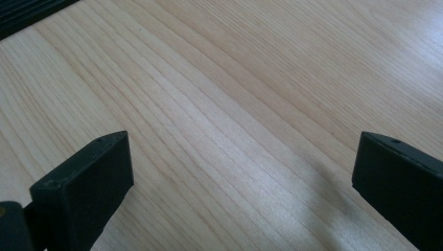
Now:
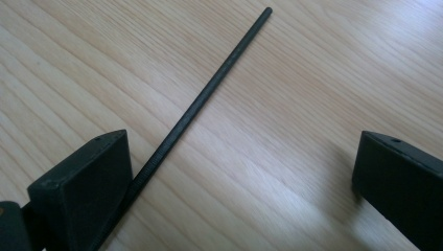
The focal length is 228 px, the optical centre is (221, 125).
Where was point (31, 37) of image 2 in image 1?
[134, 10]
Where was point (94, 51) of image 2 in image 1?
[183, 25]
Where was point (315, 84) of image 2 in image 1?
[361, 66]
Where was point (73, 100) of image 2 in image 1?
[167, 58]
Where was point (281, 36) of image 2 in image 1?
[334, 28]
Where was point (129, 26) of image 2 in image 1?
[210, 10]
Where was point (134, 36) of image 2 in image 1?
[214, 17]
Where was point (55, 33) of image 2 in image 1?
[152, 10]
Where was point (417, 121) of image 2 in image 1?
out of view
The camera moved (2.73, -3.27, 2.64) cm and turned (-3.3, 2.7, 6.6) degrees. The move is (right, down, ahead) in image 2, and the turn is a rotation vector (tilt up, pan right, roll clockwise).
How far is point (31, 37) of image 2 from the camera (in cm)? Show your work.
In image 1: (134, 10)
Lens distortion: small
Corrected for the turn = (134, 10) rotated by (3.3, -2.7, -6.6) degrees = (104, 2)
Disparity in x = 104 - 31 = 73 px
Pixels from centre = 104 - 221 = -117 px
Depth = (focal length · move right - pixels from centre · move ahead) / disparity = (228 · 2.73 - (-117) · 2.64) / 73 = (622.44 - (-308.88)) / 73 = 931.32 / 73 = 12.8 cm
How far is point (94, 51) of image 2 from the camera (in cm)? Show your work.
In image 1: (183, 25)
Lens distortion: small
Corrected for the turn = (183, 25) rotated by (3.3, -2.7, -6.6) degrees = (158, 14)
Disparity in x = 158 - 94 = 64 px
Pixels from centre = 158 - 221 = -63 px
Depth = (focal length · move right - pixels from centre · move ahead) / disparity = (228 · 2.73 - (-63) · 2.64) / 64 = (622.44 - (-166.32)) / 64 = 788.76 / 64 = 12.3 cm
